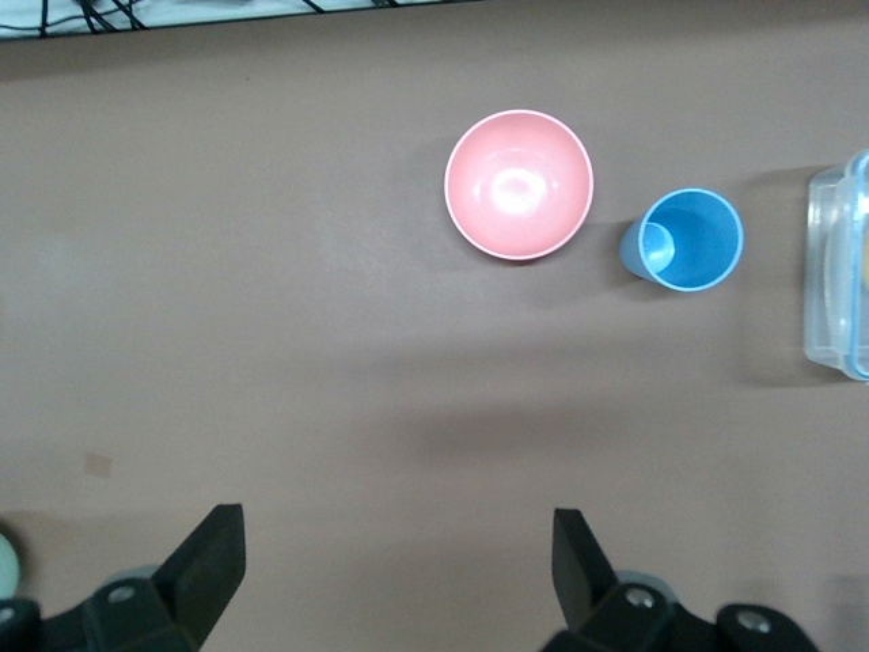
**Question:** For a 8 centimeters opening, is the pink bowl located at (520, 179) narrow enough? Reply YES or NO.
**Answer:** NO

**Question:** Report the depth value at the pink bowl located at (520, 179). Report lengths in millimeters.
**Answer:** Estimated at 520 millimeters.

